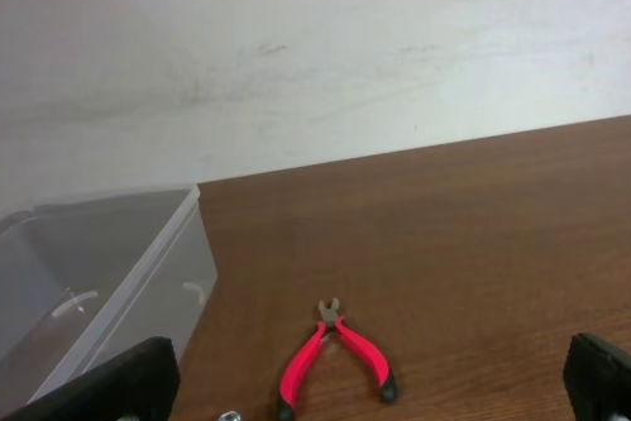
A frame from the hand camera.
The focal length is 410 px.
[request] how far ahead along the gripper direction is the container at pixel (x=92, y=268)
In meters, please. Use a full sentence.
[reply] Ignoring sideways offset, the container at pixel (x=92, y=268) is ahead of the fingertips along the gripper's axis by 0.272m.
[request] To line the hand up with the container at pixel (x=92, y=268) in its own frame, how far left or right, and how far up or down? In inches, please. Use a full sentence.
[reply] The alignment correction needed for the container at pixel (x=92, y=268) in the end effector's frame is 11.2in left and 6.3in down.
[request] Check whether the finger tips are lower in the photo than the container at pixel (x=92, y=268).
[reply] Yes.
